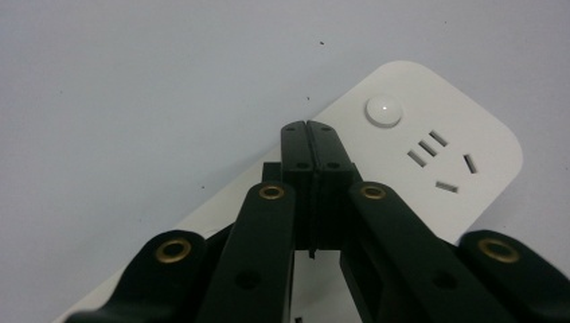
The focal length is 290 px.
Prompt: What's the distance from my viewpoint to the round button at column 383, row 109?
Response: about 11.5 cm

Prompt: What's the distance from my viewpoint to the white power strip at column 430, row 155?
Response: about 10.9 cm

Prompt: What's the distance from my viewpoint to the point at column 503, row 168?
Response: about 10.5 cm

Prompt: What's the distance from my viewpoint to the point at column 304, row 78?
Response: about 16.6 cm

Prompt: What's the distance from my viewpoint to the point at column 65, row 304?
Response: about 12.4 cm

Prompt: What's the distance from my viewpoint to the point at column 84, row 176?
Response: about 14.8 cm

